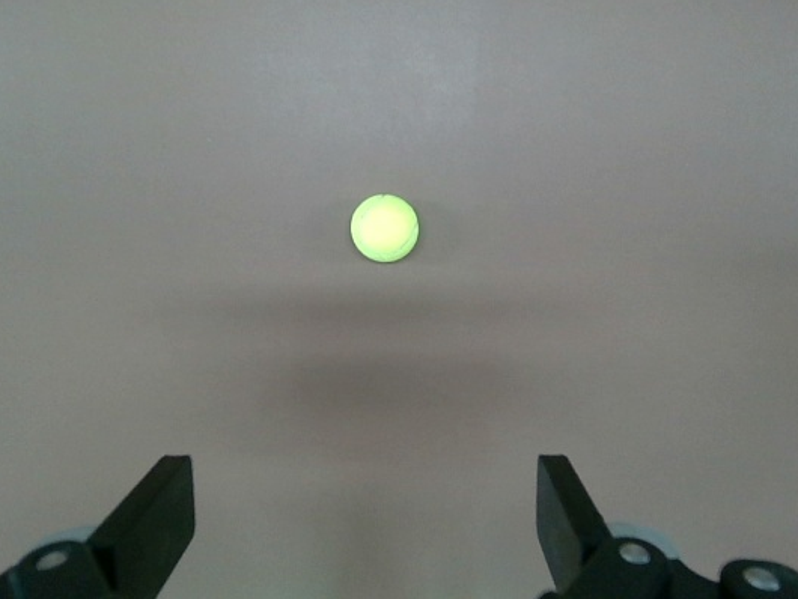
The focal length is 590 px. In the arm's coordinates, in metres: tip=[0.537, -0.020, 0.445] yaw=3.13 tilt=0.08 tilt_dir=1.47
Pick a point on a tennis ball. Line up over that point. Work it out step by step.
Tennis ball: at (383, 228)
Spot straight below the gripper: (396, 238)
Error right in the picture ≈ -0.012 m
Error up in the picture ≈ 0.011 m
Picture right, in the arm's axes = (cos(yaw), sin(yaw)) = (cos(3.13), sin(3.13)) = (-1.000, 0.012)
Picture up, in the arm's axes = (-sin(yaw), cos(yaw)) = (-0.012, -1.000)
Move = error right · picture right + error up · picture up = -0.012 · (-1.000, 0.012) + 0.011 · (-0.012, -1.000) = (0.012, -0.011) m
New position = tip + move = (0.537, -0.020) + (0.012, -0.011) = (0.549, -0.031) m
Distance to move = √(0.012² + (-0.011)²) = 0.016 m
Lined up already (within 0.02 m)? 0.016 < 0.02, so yes
